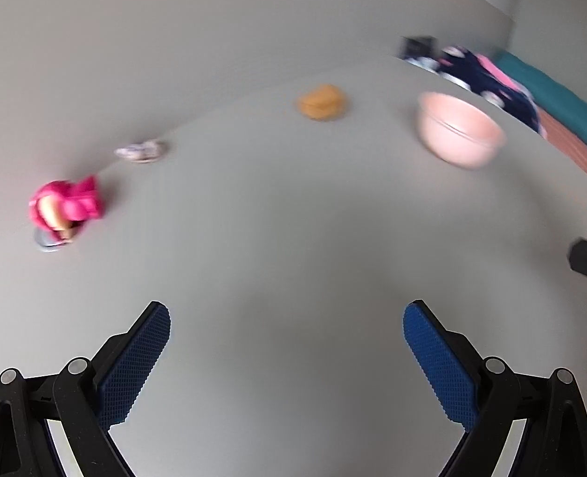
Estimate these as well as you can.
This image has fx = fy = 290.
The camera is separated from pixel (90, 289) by 6.5 inches.
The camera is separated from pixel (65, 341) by 5.5 inches.
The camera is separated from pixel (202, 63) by 9.8 inches.
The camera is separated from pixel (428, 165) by 10.0 inches.
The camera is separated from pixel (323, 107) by 10.7 inches.
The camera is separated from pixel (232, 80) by 11.4 inches.
